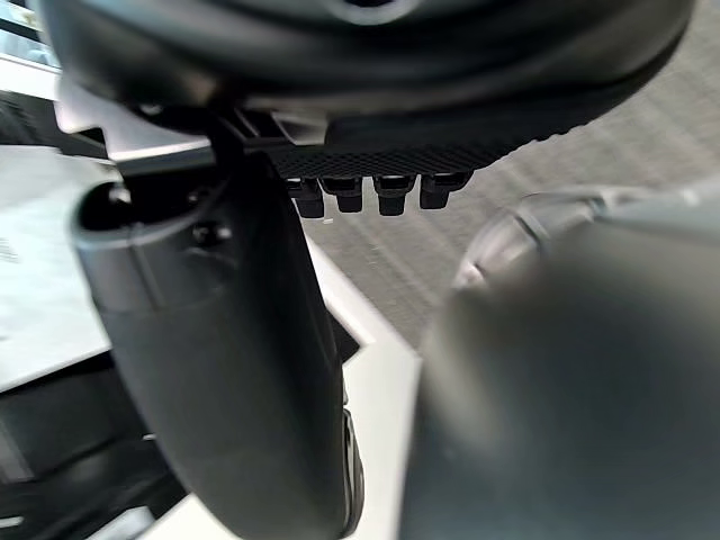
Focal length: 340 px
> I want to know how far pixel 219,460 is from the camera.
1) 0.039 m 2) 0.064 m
2) 0.064 m
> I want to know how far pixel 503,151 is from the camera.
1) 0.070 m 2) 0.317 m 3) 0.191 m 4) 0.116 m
1) 0.070 m
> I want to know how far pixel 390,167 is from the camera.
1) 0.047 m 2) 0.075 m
2) 0.075 m
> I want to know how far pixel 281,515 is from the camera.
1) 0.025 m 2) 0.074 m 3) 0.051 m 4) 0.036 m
2) 0.074 m
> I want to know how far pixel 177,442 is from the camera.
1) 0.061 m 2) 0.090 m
1) 0.061 m
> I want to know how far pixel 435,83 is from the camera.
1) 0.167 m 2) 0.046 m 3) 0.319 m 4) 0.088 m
2) 0.046 m
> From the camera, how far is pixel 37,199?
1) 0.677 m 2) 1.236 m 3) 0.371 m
3) 0.371 m
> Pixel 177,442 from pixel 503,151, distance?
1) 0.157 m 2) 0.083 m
2) 0.083 m
